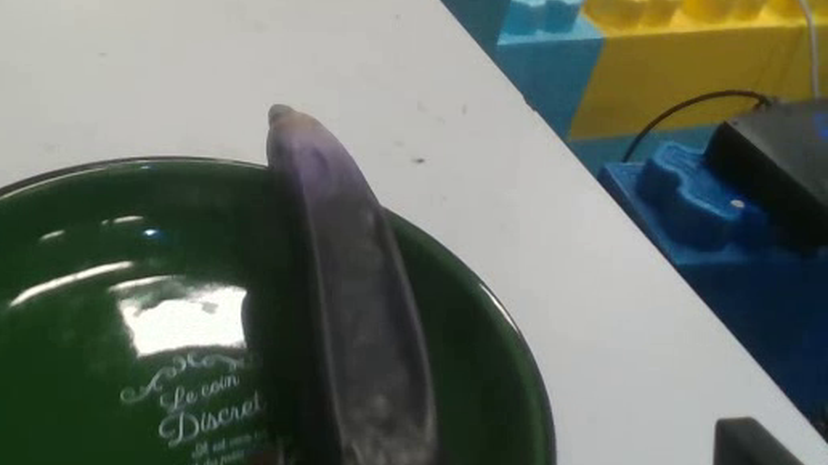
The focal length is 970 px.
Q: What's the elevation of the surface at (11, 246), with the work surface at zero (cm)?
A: approx. 2.0 centimeters
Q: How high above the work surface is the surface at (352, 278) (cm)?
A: approx. 5.3 centimeters
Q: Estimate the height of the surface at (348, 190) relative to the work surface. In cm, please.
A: approx. 5.7 centimeters
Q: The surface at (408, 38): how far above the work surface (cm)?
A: approx. 0.0 centimeters
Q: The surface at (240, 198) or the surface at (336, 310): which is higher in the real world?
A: the surface at (336, 310)
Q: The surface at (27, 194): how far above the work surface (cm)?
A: approx. 3.1 centimeters
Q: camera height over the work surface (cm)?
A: approx. 26.3 centimeters
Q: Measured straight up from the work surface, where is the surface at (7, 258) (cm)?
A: approx. 1.7 centimeters
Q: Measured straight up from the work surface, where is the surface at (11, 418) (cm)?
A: approx. 0.0 centimeters
